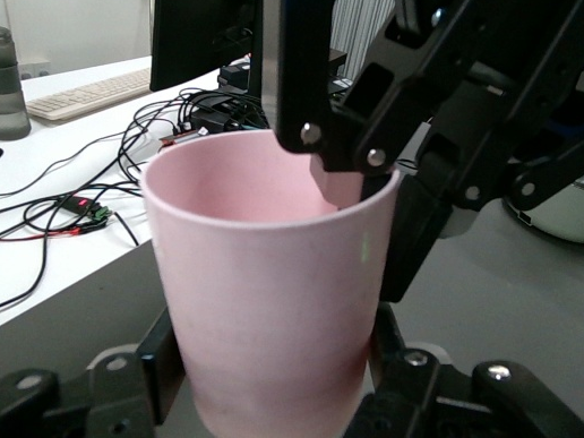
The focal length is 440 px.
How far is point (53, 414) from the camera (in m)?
0.102
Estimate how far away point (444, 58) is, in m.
0.113
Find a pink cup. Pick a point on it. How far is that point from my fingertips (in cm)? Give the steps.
Where the fingertips would meet: at (280, 337), depth ~ 16.4 cm
Pink cup: at (273, 273), depth ~ 9.4 cm
Ahead = object depth - fingertip depth = 9.4 - 16.4 = -7.0 cm
Right of the fingertips ~ 0.3 cm
Down from the fingertips ~ -4.0 cm
Total distance = sqrt(ahead**2 + right**2 + down**2) = sqrt((-7.0)**2 + 0.3**2 + (-4.0)**2) = 8.1 cm
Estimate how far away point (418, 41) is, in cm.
12.0
